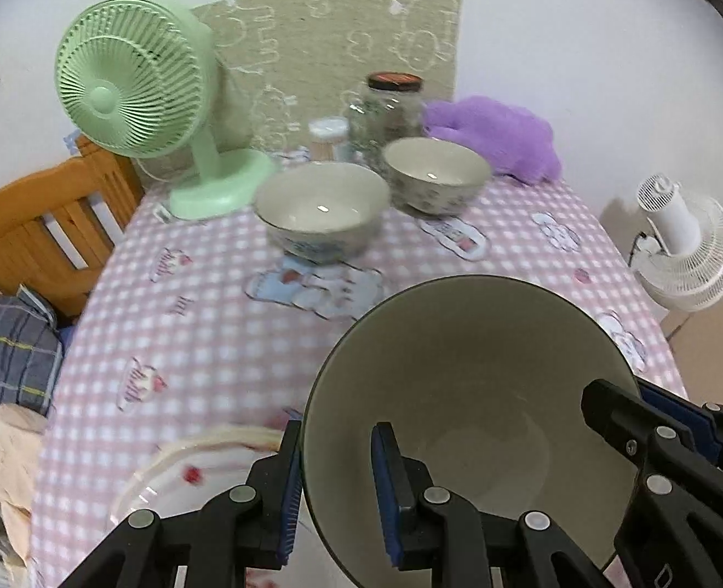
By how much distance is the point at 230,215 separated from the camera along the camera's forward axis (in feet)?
1.34

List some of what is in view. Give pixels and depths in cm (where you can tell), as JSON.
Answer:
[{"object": "cotton-swab tub", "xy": [328, 136], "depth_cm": 41.4}, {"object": "purple plush", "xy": [498, 136], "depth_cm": 42.9}, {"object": "smaller patterned bowl", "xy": [435, 174], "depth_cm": 40.2}, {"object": "wooden bed", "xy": [27, 234]}, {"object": "wide pale bowl", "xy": [323, 212], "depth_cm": 35.1}, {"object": "glass jar", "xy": [391, 108]}]

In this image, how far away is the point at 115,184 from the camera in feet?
1.53

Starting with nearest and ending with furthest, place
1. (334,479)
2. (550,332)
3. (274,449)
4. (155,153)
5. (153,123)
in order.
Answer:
(334,479)
(550,332)
(274,449)
(153,123)
(155,153)

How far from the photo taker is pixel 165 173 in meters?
0.51

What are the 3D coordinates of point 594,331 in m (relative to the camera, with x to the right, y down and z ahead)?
(0.093, 0.011, 0.110)

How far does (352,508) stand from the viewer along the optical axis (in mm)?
89

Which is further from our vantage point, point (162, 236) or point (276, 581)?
point (162, 236)

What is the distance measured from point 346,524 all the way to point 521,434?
0.09m

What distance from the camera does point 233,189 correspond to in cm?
41.5

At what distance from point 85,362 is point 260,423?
0.22m

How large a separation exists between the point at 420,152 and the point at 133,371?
0.41 metres

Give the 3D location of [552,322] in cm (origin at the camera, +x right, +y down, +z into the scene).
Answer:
(7.8, 0.9, 12.1)

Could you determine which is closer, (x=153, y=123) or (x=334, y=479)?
(x=334, y=479)

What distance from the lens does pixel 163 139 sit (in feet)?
0.97

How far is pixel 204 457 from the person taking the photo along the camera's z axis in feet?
0.55

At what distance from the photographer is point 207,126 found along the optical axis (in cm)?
37.4

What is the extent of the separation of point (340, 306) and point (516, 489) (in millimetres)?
219
